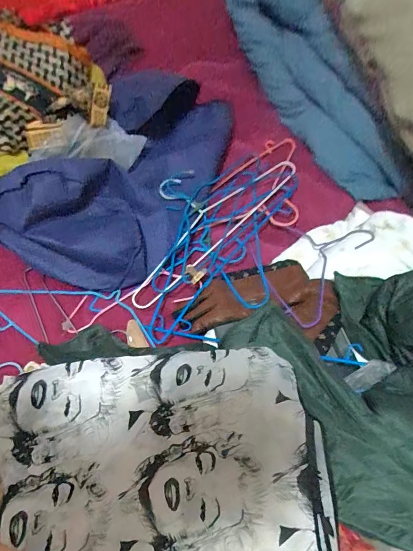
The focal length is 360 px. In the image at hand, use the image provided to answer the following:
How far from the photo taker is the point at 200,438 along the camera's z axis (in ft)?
1.378

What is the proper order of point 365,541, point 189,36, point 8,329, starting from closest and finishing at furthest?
point 365,541
point 8,329
point 189,36

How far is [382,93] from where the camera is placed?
75.7 cm

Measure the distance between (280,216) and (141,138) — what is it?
0.360 meters

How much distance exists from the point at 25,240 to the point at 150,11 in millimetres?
814

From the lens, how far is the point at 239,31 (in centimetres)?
103.6

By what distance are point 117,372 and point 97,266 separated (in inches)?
11.52

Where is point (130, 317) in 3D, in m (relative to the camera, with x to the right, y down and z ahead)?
(-0.151, 0.092, 0.701)

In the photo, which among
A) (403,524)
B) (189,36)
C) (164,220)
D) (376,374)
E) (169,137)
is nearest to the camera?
(403,524)

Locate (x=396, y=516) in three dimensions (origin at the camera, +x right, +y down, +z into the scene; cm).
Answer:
(20.8, 26.4, 34.8)

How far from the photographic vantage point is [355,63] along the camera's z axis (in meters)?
0.788

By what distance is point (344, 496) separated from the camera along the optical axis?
1.193 ft

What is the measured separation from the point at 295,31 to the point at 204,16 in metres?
0.363

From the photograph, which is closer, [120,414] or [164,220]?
[120,414]

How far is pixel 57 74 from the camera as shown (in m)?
0.841

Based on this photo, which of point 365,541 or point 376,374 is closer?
point 365,541

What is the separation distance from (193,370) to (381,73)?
0.623 metres

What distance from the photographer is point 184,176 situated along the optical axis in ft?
2.817

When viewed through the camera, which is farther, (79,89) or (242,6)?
(242,6)

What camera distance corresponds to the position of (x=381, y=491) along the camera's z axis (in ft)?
1.157

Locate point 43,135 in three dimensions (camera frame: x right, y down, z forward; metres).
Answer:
(-0.329, -0.259, 0.798)

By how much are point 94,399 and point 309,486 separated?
0.299 m

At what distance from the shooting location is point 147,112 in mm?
923
